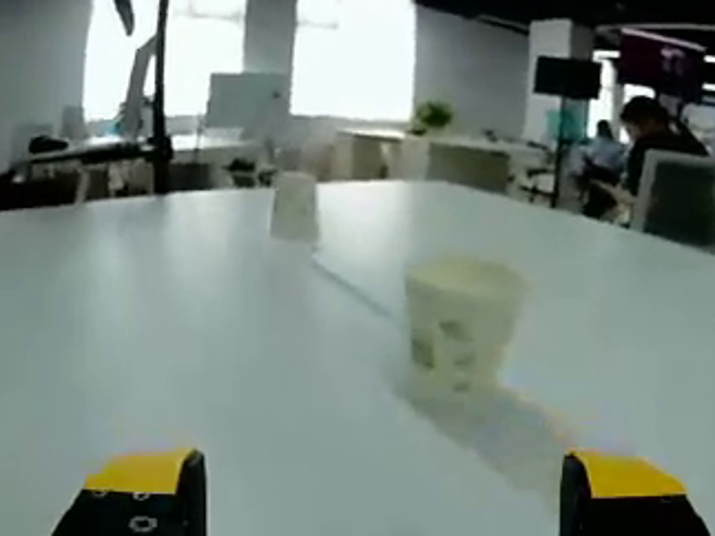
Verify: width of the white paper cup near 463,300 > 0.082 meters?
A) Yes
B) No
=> B)
